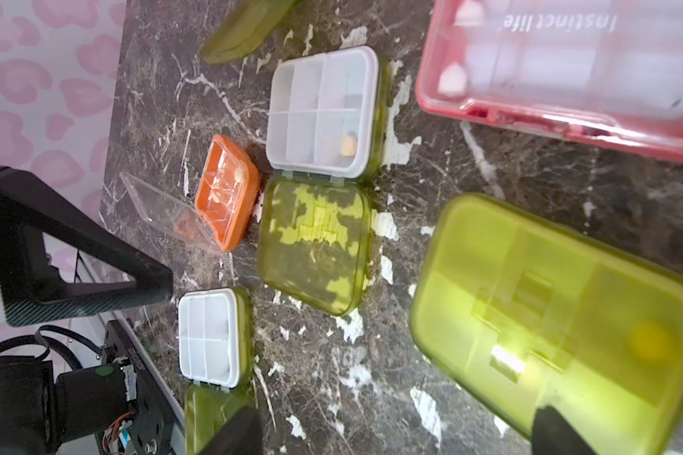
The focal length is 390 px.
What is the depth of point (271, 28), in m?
0.24
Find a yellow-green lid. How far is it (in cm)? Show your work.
Location: (548, 319)
Edges: (509, 423), (596, 241)
Size in pixels = √((596 - 509)² + (423 - 241)²) = 202 px
Actual size ≈ 6.9 cm
Distance = focal length · actual size / size in pixels = 390 · 6.9 / 202 = 13.3 cm
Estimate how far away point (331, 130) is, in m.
0.21
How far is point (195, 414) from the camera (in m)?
0.34
